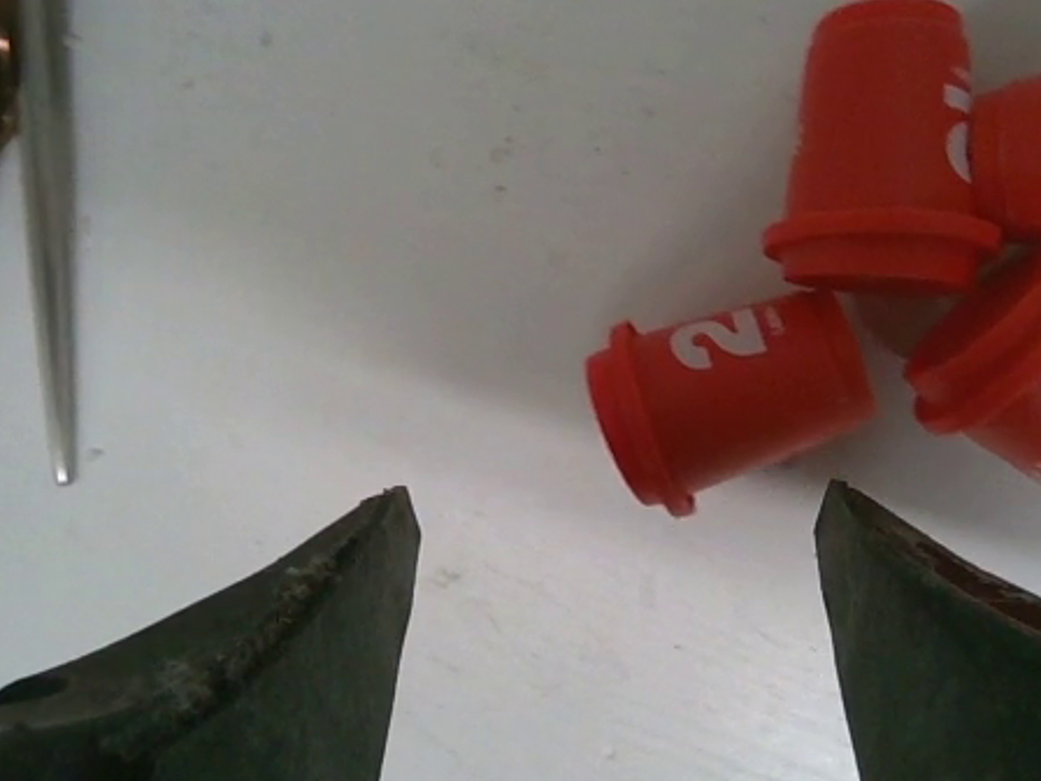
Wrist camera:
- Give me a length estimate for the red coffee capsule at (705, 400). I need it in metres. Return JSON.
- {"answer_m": 0.045}
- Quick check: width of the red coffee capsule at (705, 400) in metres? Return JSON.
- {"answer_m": 0.027}
